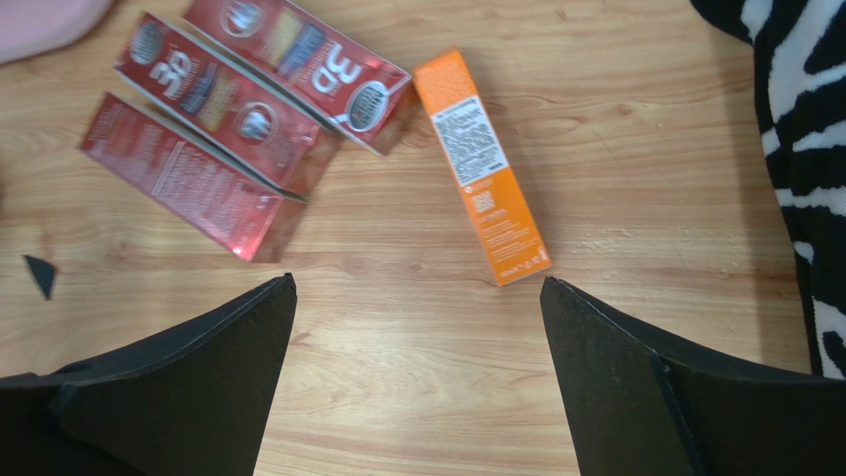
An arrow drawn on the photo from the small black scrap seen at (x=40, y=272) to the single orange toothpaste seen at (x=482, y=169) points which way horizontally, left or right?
Right.
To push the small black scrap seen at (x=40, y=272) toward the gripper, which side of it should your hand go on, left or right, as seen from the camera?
Left.
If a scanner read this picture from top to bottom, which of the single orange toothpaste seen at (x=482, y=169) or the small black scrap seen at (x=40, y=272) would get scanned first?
The single orange toothpaste.
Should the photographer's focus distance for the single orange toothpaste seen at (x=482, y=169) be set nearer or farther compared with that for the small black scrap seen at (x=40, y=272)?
Nearer.
